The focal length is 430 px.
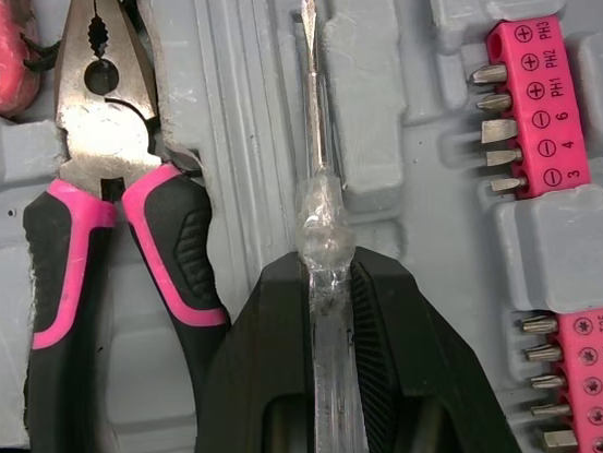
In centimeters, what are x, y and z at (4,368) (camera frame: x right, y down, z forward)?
(-8.1, 3.9, 11.4)

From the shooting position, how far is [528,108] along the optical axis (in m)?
0.11

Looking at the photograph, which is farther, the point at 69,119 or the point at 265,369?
the point at 69,119

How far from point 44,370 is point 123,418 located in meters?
0.03

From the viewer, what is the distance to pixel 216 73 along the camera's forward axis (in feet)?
0.37

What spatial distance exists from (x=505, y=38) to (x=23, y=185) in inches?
5.36

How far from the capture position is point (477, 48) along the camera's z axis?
0.383 feet

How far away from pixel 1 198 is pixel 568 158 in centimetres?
15.3

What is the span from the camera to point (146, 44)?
120 millimetres

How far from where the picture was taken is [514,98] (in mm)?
111

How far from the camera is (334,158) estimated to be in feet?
0.37

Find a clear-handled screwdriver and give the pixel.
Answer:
[315, 173]

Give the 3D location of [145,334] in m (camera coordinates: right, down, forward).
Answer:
(-0.043, 0.030, 0.115)

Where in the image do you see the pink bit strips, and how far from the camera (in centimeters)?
(531,108), 10.9 centimeters

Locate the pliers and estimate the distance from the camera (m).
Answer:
(110, 182), 0.114 m

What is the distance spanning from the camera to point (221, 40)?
11.2 cm

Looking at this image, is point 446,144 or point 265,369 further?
point 446,144

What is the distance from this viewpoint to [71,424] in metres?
0.11

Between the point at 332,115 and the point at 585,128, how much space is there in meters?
0.07
